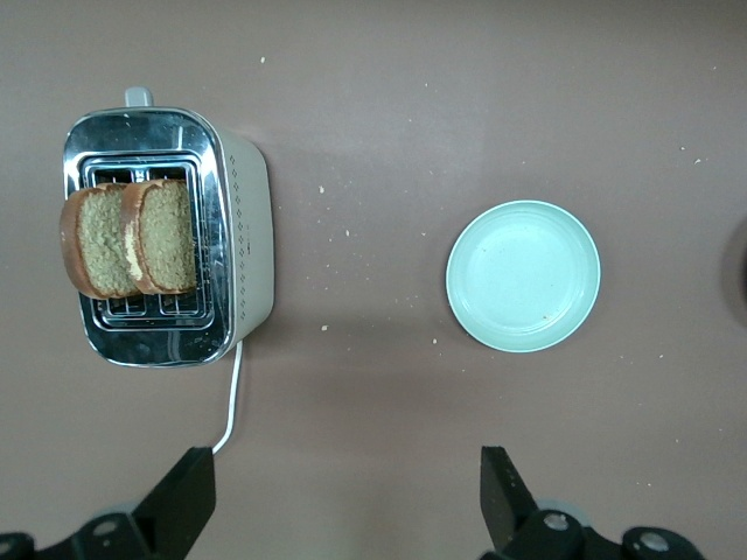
On a crowded shelf, which would be harder to squeeze into a gap, the bread slice at pixel (156, 216) or the blue plate at pixel (522, 271)? the blue plate
Pushing the toaster at pixel (135, 142) from its left side in the image, would it travel toward the middle or the edge of the photo? the middle
Would the gripper need to open less wide for the blue plate at pixel (522, 271) than for the bread slice at pixel (156, 216)? no
If someone looks at this photo as it is, which side, right or left, should they search for the toaster at pixel (135, 142)? left
